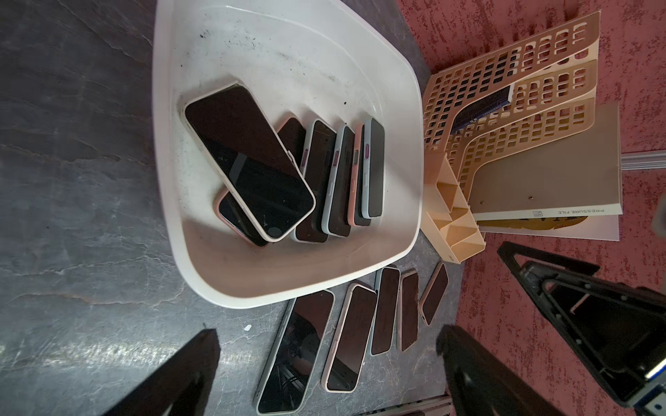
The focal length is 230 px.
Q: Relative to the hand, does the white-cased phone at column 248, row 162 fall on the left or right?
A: left
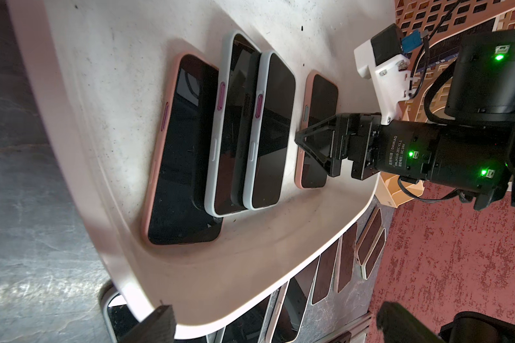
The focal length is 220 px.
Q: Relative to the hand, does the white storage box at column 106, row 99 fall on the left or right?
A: left
